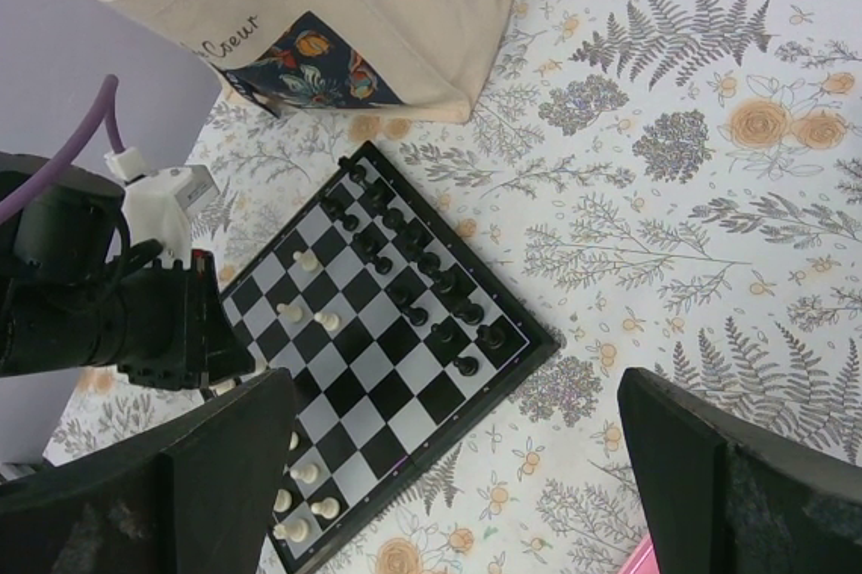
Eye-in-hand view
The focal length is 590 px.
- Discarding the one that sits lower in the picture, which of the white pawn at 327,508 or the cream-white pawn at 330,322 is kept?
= the cream-white pawn
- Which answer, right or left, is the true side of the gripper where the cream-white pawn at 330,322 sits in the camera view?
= left
